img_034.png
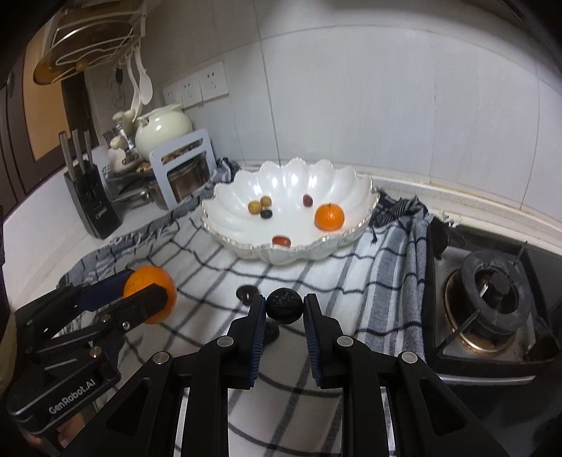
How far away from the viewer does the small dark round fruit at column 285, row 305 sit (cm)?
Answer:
11.2 cm
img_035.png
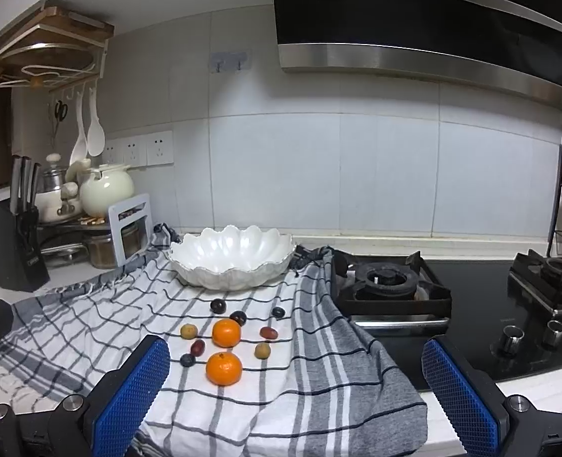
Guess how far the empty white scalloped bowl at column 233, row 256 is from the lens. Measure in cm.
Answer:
74.9 cm
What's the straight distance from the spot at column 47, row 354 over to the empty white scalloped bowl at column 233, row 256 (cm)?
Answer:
48.6 cm
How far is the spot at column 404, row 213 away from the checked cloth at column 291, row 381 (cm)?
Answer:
56.1 cm
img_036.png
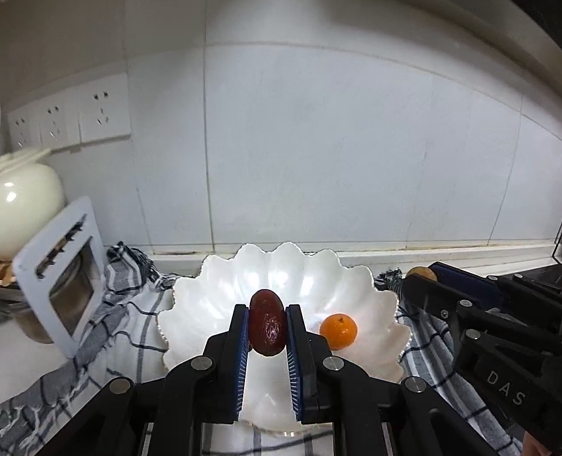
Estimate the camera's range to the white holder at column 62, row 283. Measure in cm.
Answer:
26.2 cm
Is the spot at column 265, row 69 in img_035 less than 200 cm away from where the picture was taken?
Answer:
Yep
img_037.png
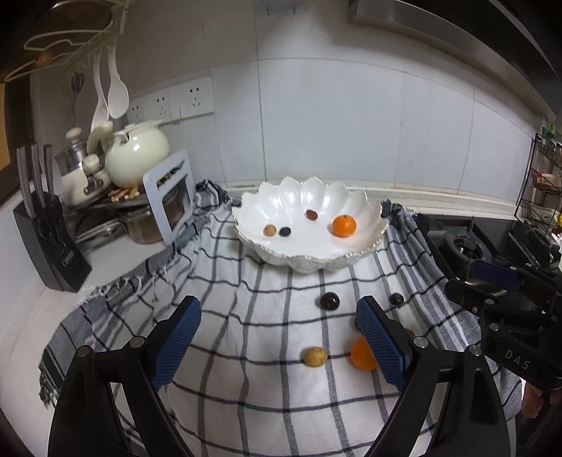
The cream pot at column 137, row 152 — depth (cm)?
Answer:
33.0 cm
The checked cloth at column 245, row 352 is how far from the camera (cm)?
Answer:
23.9 cm
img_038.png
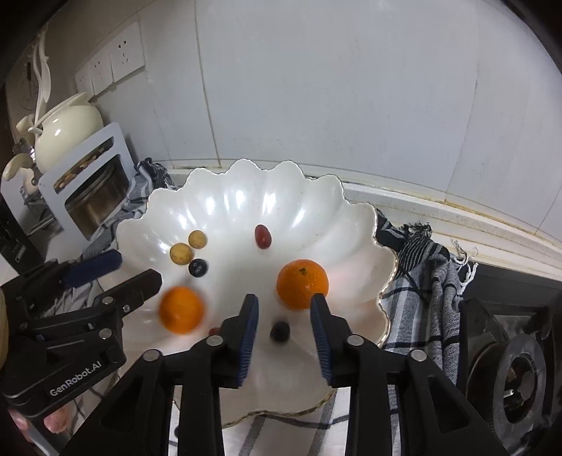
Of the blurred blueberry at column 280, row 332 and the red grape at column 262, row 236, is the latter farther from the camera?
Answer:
Yep
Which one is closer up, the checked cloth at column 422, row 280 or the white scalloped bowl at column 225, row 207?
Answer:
The checked cloth
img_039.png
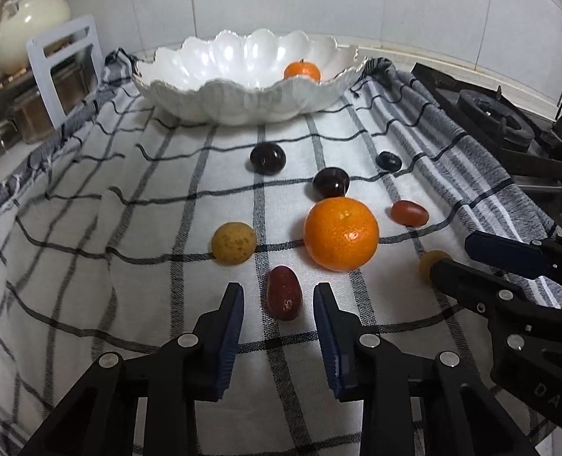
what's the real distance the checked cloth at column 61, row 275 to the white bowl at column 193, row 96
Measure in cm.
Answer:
18.0 cm
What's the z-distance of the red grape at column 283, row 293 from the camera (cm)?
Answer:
13.8 cm
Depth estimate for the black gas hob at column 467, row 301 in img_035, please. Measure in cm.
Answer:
50.5 cm
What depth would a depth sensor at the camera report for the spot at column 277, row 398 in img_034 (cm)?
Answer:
16.3 cm
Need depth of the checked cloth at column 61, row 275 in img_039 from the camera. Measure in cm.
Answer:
15.2 cm
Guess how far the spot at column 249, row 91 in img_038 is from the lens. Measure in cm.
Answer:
21.5 cm
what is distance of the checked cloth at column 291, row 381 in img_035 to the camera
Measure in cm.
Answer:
34.2 cm
